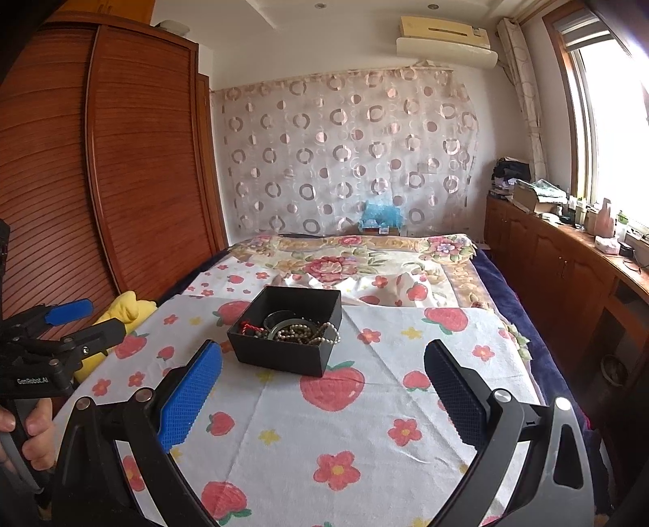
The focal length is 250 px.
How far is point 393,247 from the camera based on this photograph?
133.9cm

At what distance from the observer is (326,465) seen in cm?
18.9

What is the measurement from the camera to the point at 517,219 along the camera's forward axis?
1.33 meters

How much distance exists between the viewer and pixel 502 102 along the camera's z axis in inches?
53.30

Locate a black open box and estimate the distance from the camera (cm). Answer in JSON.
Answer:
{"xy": [289, 333], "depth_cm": 34.5}

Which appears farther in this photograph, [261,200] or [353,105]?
[261,200]

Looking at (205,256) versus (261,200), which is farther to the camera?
(261,200)

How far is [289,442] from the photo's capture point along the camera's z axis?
8.49 inches

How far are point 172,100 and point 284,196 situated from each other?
136.1cm

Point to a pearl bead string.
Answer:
(320, 340)

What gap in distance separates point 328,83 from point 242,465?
7.534 ft

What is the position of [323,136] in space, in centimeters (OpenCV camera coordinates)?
(-0.1, -113.7, 186.2)

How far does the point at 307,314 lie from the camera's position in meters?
0.40

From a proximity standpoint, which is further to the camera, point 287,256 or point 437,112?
point 437,112

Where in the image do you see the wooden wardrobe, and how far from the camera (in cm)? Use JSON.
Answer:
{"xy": [122, 161], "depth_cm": 68.7}

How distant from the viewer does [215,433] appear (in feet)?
0.72

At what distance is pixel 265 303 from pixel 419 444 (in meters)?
0.31

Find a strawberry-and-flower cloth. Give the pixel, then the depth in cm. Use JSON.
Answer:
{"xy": [365, 426], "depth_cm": 22.8}

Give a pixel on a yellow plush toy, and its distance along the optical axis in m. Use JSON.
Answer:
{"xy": [122, 314], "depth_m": 0.535}

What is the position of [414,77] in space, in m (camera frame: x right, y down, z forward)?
(0.747, -1.603, 1.469)

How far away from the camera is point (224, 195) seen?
221.8cm

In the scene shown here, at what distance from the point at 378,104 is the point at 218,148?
1.50 m
